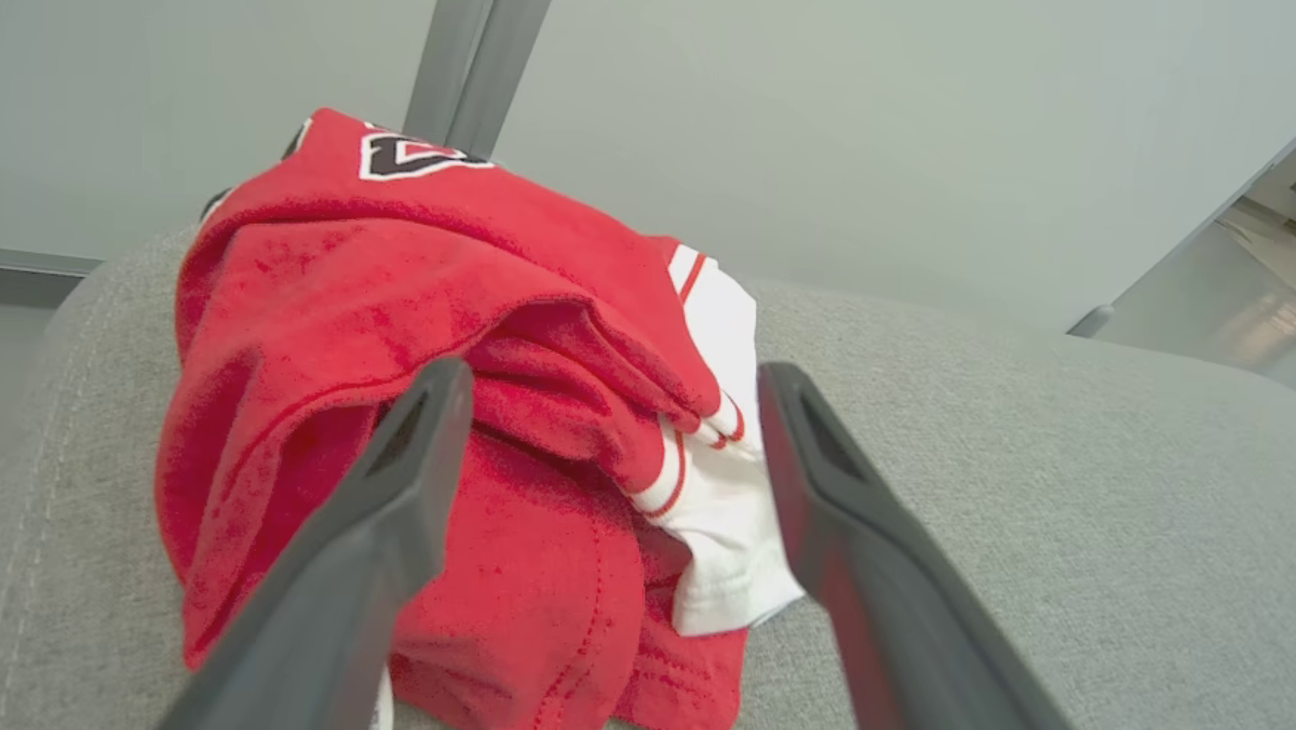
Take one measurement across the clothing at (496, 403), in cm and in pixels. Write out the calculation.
Physical span ≈ 13.1 cm
Opposite edges: (419, 706), (550, 191)
Apparent span = √((550 − 419)² + (706 − 191)²) = 531 px
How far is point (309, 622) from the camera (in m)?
0.07
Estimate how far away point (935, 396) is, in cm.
37.5
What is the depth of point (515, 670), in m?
0.15
